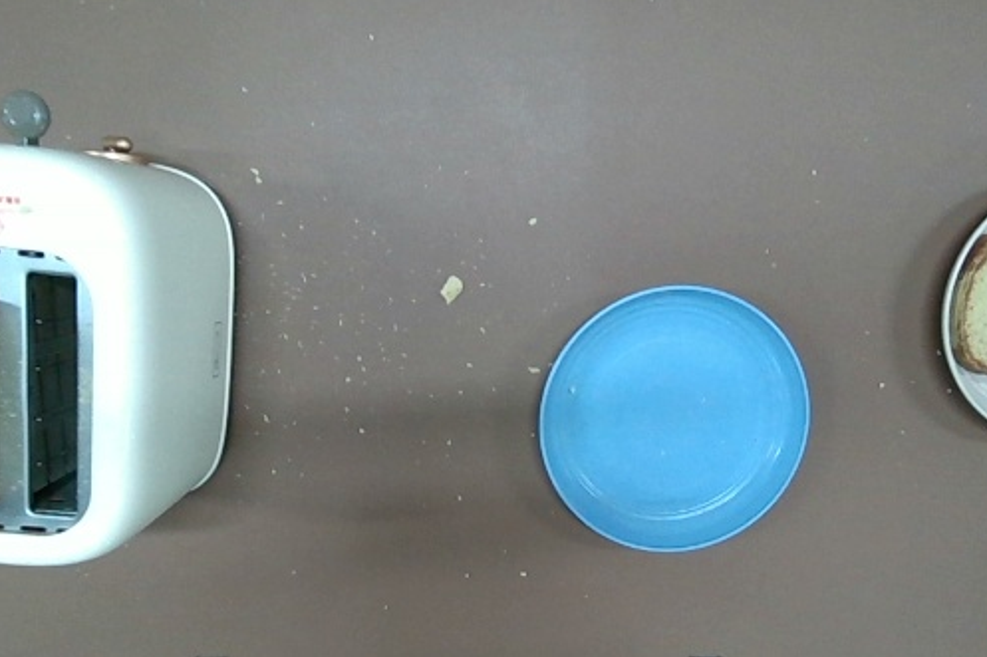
Does the blue plate at <674, 409> span more than 30cm in width?
no
Taking the blue plate at <674, 409> as the reference point, is the toaster at <104, 247> to the right or to the left in the picture?
left
To reach where the blue plate at <674, 409> sits, must the toaster at <104, 247> move closer to the camera or farther from the camera?
farther
If the robot picked up the toaster at <104, 247> and carried it over to the blue plate at <674, 409>, would it move up or down in the image?
down
